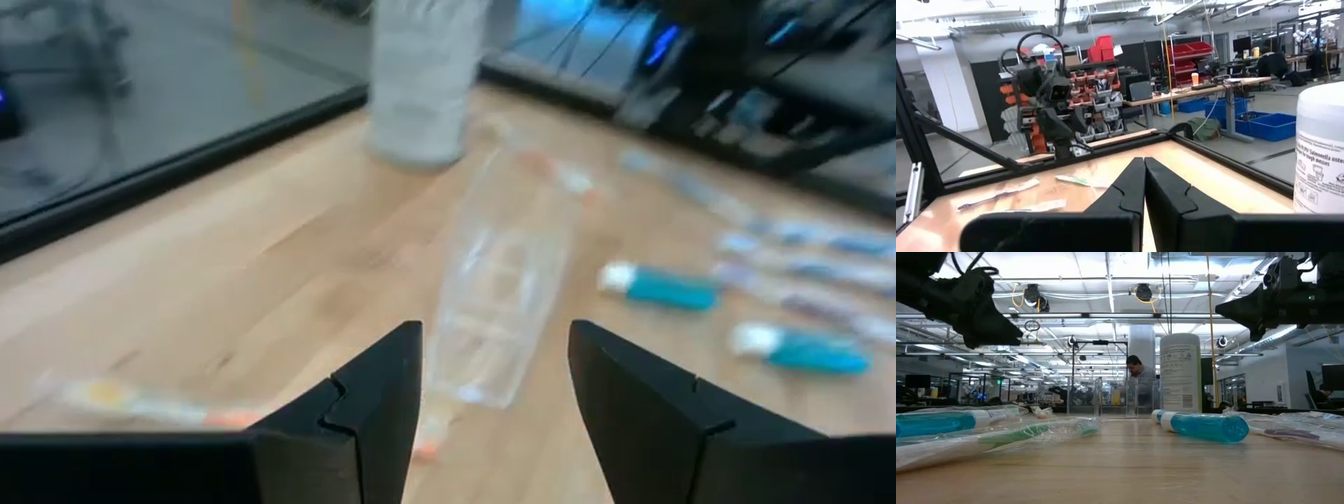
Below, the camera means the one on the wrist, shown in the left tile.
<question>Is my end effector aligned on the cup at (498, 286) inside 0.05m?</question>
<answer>no</answer>
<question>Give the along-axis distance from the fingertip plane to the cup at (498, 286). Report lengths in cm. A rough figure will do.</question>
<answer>about 23cm</answer>
